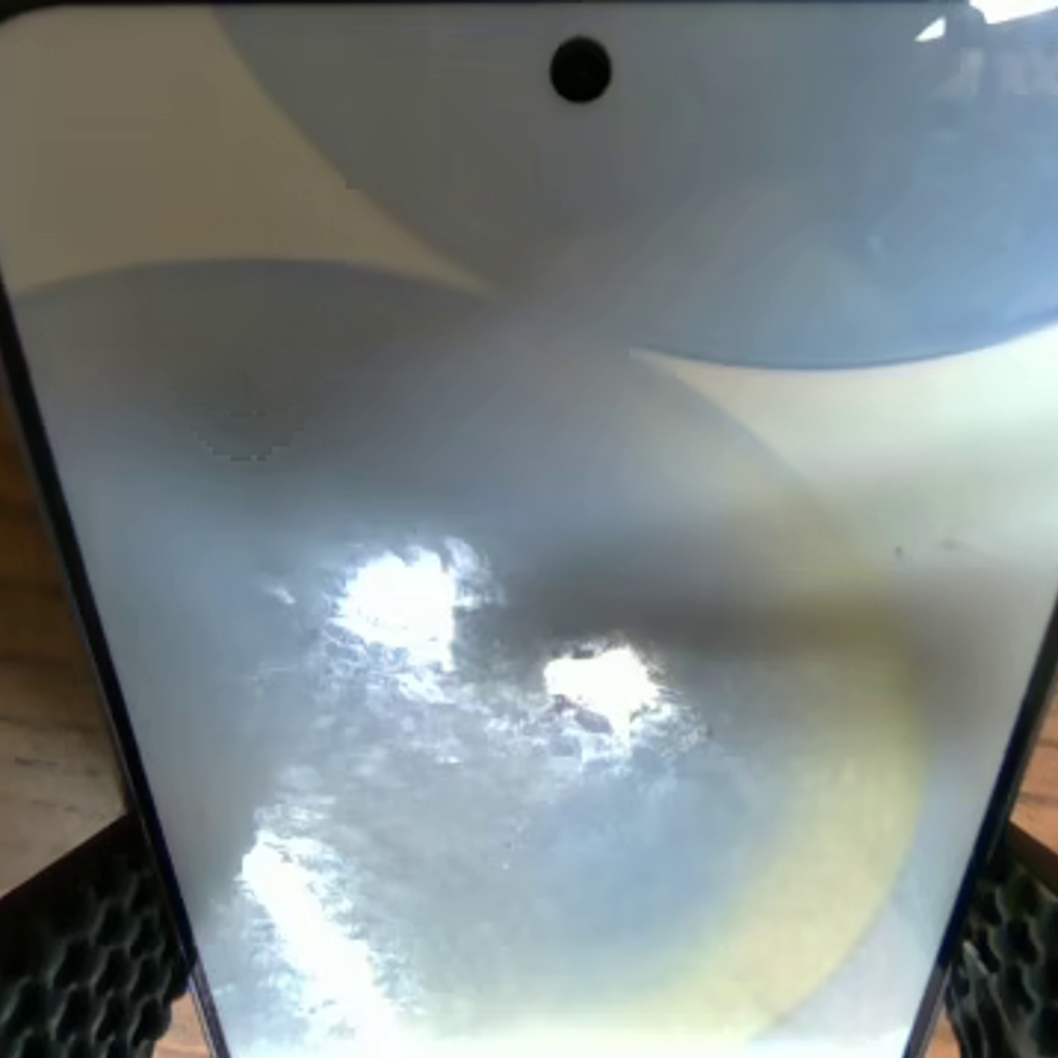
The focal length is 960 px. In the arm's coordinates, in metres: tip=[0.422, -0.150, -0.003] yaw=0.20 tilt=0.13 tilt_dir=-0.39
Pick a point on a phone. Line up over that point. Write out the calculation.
Phone: at (583, 338)
Where the gripper would land: (527, 873)
Error right in the image ≈ 0.002 m
Error up in the image ≈ 0.057 m
Image right, in the arm's axes = (cos(yaw), sin(yaw)) = (cos(0.20), sin(0.20)) = (0.980, 0.199)
Image up, in the arm's axes = (-sin(yaw), cos(yaw)) = (-0.199, 0.980)
Move = error right × image right + error up × image up = 0.002 × (0.980, 0.199) + 0.057 × (-0.199, 0.980) = (-0.009, 0.056) m
New position = tip + move = (0.422, -0.150) + (-0.009, 0.056) = (0.413, -0.094) m
Distance to move = √((-0.009)² + 0.056²) = 0.057 m
Lined up before the move (within 0.02 m)? 0.057 ≥ 0.02, so no
